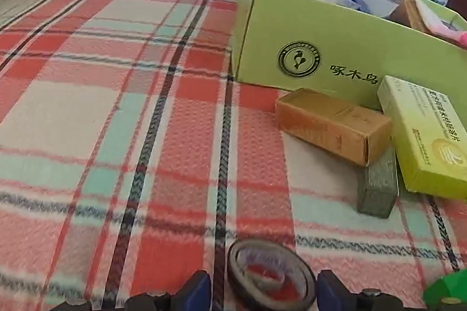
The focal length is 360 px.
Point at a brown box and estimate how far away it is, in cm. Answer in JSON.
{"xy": [355, 132], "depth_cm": 22.6}
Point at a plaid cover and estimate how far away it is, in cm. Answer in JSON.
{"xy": [91, 153], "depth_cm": 21.4}
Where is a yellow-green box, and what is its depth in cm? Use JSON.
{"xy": [440, 161], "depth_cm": 22.9}
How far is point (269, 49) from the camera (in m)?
0.280
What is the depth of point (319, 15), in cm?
25.7
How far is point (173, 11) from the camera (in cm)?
38.6
